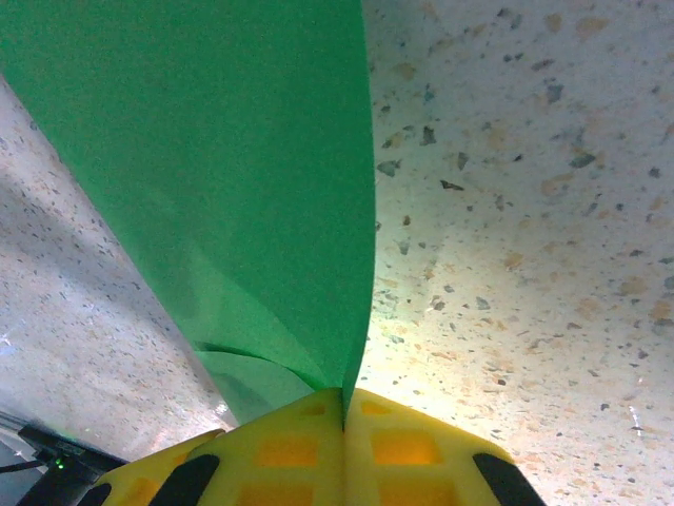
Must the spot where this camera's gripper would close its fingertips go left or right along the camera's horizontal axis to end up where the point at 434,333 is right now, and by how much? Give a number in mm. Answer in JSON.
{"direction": "right", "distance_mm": 22}

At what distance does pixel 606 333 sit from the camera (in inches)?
3.19

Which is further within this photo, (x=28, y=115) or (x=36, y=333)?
(x=36, y=333)

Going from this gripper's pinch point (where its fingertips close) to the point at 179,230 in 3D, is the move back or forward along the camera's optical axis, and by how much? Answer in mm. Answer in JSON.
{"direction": "forward", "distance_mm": 17}

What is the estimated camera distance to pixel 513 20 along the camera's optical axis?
0.056m

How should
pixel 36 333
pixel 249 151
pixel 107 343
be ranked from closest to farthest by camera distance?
pixel 249 151, pixel 107 343, pixel 36 333

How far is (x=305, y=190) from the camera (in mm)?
84

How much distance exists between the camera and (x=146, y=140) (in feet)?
0.311

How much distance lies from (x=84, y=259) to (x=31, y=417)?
0.359m

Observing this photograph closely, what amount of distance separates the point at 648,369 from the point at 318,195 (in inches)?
2.96

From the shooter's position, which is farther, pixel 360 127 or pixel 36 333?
pixel 36 333

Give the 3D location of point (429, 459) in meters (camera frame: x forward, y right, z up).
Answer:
(0.070, 0.016, -0.035)

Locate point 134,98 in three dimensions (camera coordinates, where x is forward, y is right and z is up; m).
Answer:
(0.088, -0.044, 0.034)

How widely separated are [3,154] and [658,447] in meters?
0.198

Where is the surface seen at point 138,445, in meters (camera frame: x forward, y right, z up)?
(0.292, -0.143, -0.134)

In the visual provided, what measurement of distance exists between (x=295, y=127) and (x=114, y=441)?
0.335m

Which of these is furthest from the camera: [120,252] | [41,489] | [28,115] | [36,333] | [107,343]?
[41,489]

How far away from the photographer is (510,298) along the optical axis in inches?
3.35

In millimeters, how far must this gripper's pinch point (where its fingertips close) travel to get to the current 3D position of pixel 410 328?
26

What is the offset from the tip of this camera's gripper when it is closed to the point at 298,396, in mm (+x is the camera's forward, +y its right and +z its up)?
(45, -15, -12)

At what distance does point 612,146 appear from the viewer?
0.061 meters

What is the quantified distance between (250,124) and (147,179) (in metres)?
0.039

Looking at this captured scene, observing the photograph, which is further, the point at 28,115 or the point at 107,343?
the point at 107,343

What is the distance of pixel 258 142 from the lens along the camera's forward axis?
0.082 m

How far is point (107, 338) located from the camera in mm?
189

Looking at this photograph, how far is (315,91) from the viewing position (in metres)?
0.071
